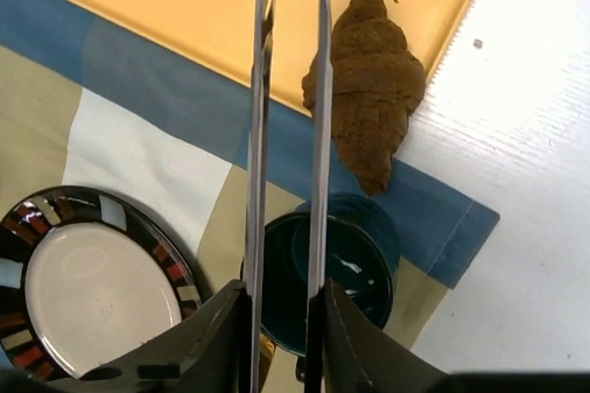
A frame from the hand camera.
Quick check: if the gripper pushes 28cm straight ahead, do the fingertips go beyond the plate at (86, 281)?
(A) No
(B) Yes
(B) Yes
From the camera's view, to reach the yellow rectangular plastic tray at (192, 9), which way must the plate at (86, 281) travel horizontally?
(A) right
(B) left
(A) right
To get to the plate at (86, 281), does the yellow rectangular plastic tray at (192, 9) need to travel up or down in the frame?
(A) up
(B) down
(B) down
